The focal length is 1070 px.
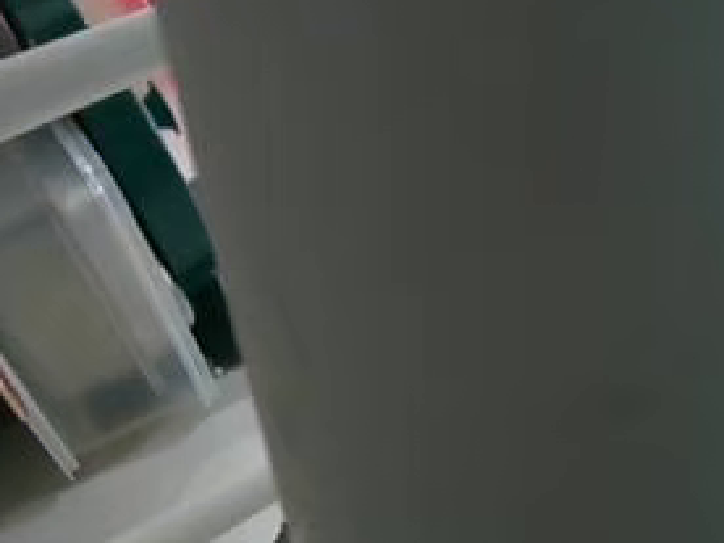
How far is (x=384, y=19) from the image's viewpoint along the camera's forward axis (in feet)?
0.144

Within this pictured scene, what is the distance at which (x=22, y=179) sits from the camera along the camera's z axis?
2.816 ft

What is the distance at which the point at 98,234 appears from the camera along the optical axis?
2.821 ft

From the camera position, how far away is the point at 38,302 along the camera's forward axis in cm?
86.9

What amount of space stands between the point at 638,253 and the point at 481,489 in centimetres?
1.3

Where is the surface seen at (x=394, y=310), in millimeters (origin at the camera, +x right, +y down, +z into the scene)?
(2, 2, 48)

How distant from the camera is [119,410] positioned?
3.204ft

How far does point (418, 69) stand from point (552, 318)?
0.039 feet

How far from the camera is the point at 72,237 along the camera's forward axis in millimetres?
850

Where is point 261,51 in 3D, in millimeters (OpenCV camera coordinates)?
(-4, -9, 47)

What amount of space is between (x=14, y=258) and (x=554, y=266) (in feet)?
2.741

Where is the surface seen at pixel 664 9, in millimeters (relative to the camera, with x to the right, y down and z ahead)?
(12, -10, 41)

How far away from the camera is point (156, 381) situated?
3.179 ft

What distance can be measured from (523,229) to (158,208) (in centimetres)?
89.8

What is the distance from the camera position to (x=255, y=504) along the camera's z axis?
0.766 m

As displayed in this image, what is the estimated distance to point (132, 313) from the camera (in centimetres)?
91.2
